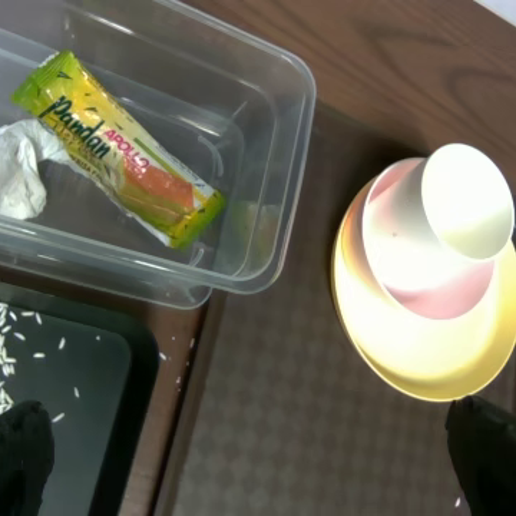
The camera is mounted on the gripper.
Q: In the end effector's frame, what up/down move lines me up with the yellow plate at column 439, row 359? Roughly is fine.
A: Down 6 inches.
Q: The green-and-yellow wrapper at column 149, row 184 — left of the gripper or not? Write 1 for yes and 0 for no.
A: 1
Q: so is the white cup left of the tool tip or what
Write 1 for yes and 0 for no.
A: 0
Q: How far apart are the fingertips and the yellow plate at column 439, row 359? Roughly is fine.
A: 13 inches.
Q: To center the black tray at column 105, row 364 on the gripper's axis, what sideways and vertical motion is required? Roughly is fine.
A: Left 3 inches / down 4 inches.
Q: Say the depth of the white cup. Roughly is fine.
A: 12 inches.
